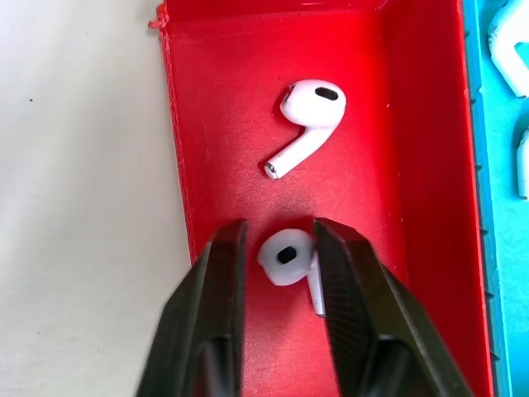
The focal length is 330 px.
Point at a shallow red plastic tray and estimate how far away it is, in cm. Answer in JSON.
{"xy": [392, 174], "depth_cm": 11.7}
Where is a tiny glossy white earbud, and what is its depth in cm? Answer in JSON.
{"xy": [509, 25], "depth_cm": 11.6}
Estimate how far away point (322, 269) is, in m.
0.09
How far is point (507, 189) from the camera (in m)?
0.12
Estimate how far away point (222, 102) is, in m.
0.11
